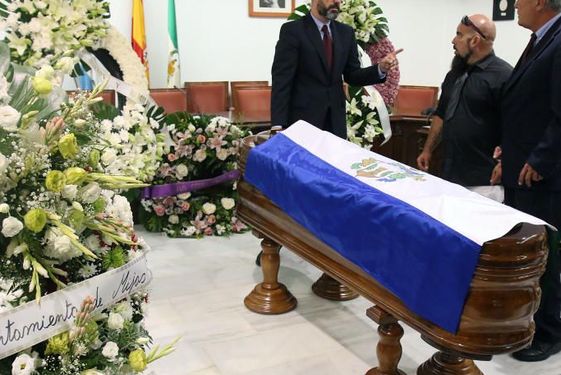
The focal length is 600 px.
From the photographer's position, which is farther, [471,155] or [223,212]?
[223,212]

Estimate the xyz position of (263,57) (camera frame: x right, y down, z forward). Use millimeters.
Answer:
(-230, -1755, 8149)

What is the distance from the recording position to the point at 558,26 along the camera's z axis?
94.0 inches

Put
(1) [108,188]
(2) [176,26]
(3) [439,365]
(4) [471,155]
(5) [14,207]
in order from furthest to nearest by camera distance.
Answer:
(2) [176,26] → (4) [471,155] → (3) [439,365] → (1) [108,188] → (5) [14,207]

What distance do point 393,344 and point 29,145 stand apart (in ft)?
4.83

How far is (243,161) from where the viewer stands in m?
2.94

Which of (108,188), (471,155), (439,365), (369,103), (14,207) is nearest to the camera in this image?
(14,207)

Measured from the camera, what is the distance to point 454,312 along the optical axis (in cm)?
174

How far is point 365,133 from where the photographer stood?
4193mm

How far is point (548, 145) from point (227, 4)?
6.07 meters

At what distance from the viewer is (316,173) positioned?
233 cm

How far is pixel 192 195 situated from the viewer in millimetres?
4274

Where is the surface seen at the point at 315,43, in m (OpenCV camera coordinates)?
(0.19, -0.77, 3.26)

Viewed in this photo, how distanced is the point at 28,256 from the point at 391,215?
3.57 feet

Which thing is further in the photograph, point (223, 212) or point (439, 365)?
point (223, 212)

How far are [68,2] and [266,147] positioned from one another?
129cm

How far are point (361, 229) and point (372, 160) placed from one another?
15.8 inches

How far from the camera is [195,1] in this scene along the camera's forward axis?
7543 millimetres

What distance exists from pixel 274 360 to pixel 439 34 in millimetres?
8068

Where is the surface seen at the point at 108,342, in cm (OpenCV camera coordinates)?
(-39, 35, 135)

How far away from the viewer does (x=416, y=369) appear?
2476 mm

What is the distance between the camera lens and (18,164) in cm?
125

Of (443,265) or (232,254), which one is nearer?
(443,265)
